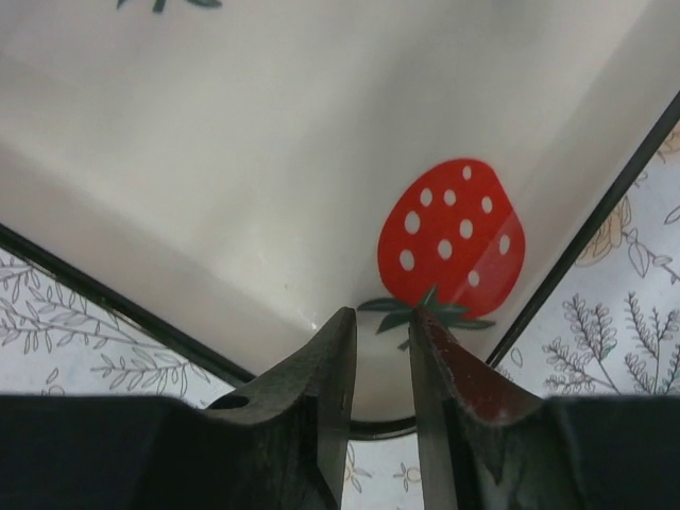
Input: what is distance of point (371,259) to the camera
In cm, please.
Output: 14.9 centimeters
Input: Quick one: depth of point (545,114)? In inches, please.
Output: 5.3 inches
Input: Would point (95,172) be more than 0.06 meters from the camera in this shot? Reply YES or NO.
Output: YES
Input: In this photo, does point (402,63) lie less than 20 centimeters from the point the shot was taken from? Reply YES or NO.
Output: YES
